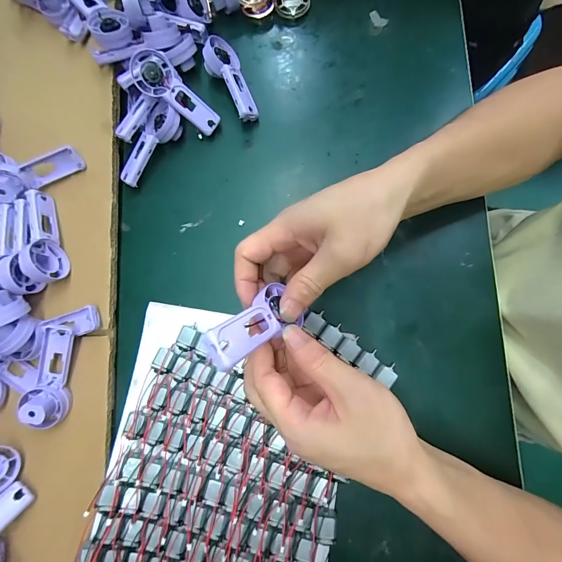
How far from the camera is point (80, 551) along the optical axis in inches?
10.43

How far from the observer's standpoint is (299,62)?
0.36 meters

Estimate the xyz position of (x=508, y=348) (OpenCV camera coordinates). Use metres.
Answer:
(0.214, 0.063, 0.298)

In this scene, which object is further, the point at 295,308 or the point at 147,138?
the point at 147,138

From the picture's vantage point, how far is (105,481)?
280mm

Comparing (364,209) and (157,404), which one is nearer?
(364,209)

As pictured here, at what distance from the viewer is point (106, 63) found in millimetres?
332

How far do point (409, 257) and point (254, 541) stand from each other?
28.8 centimetres

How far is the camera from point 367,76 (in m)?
0.35

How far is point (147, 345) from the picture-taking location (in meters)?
0.31

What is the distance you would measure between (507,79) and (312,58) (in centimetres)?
57.2

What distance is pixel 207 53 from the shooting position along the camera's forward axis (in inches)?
13.05

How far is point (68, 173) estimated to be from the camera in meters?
0.33

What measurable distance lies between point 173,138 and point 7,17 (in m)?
0.25

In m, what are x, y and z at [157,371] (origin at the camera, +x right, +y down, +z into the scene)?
(-0.117, 0.085, 0.297)

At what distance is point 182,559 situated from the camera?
0.27m

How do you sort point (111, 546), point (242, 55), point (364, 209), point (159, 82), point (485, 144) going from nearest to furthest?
1. point (364, 209)
2. point (485, 144)
3. point (111, 546)
4. point (159, 82)
5. point (242, 55)

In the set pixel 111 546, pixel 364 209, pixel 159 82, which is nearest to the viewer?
pixel 364 209

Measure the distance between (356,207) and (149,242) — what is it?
233 mm

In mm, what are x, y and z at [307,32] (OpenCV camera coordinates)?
(30, -285, 362)

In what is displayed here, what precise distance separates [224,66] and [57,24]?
0.20 m

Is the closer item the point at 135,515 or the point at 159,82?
the point at 135,515

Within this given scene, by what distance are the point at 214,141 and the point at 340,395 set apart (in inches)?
11.57
